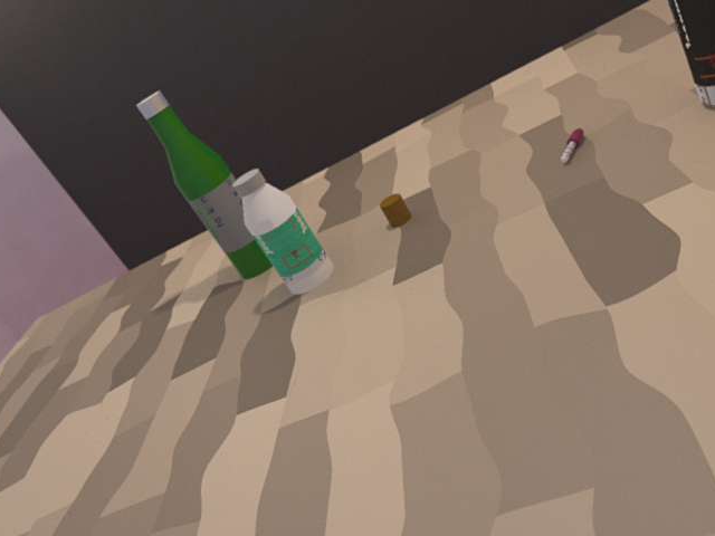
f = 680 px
measured distance the cap located at [396, 210] to point [465, 88] (meters)	0.675
distant one of point [704, 68], the cap located at [396, 210]	cap located at [396, 210]
camera range to the plug located at [572, 143] (meters)	0.645
Euclidean the plug located at [572, 143]–the bottle located at [283, 233] (meters)	0.290
point [704, 68] to point [315, 287] straight line (meters)	0.398
estimated depth of the bottle located at [283, 233] (meters)	0.668
point [59, 294] to point [40, 256] straight line (meters)	0.165
depth of point [40, 256] (meters)	2.619
